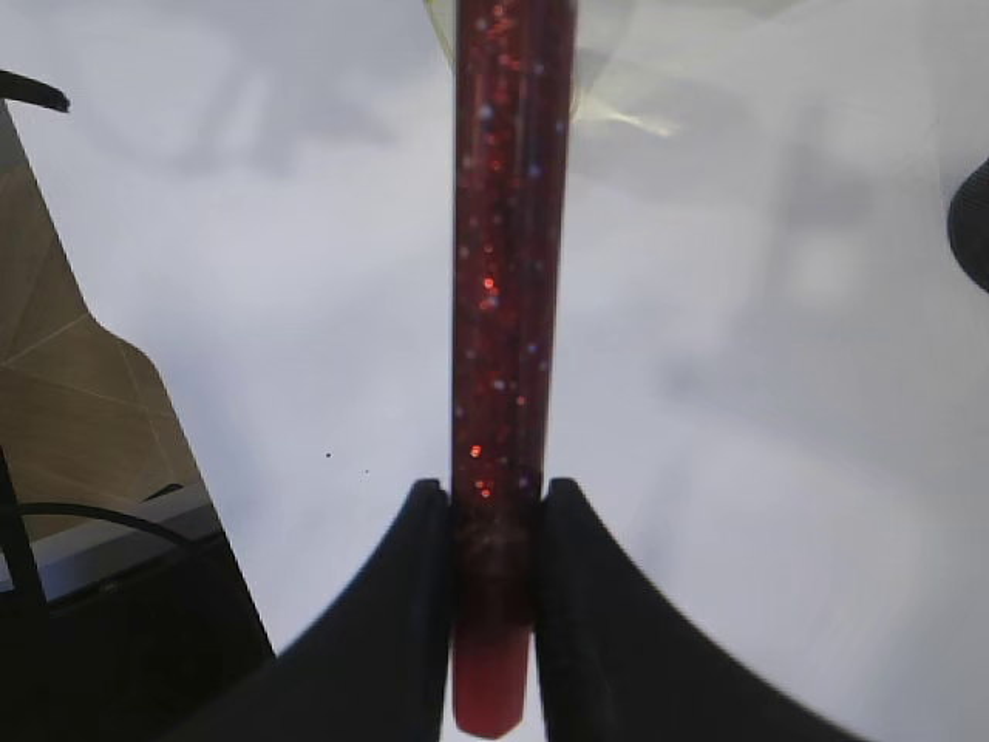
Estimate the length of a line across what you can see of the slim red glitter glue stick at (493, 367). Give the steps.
Actual size ≈ 1.2 cm
Endpoints: (453, 365), (548, 370)
Apparent size = √((548 − 453)² + (370 − 365)²) = 95 px
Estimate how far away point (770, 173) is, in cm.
40.3
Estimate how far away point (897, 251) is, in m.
0.38
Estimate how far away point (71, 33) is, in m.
0.51
